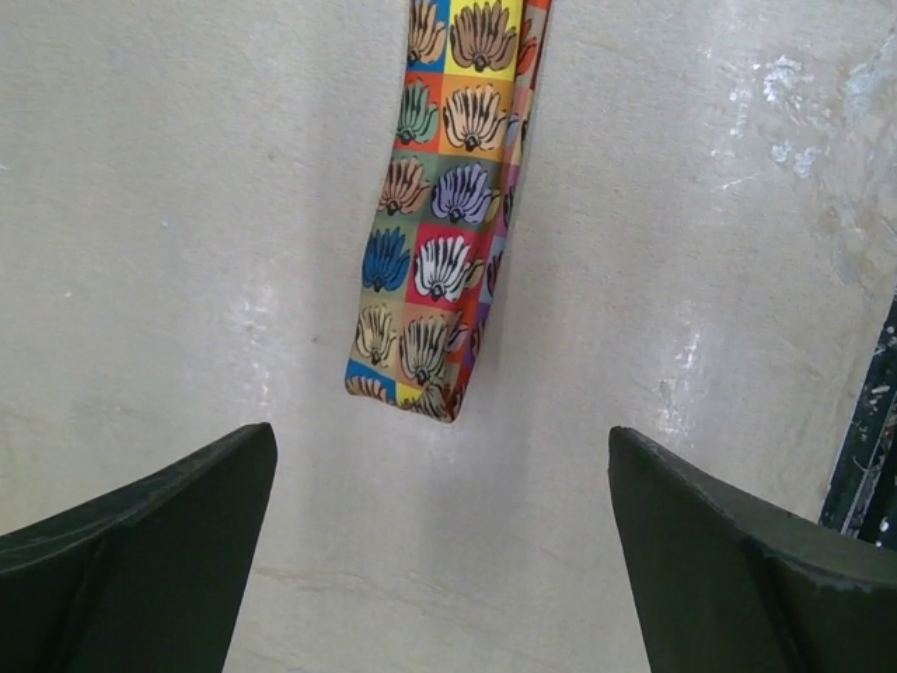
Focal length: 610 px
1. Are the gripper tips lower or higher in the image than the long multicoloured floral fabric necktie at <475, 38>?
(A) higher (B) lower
B
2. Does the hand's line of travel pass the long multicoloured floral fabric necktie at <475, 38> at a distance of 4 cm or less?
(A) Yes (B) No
B
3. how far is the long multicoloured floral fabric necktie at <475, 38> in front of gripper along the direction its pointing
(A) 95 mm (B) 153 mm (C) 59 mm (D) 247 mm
A
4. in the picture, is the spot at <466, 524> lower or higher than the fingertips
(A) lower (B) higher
A
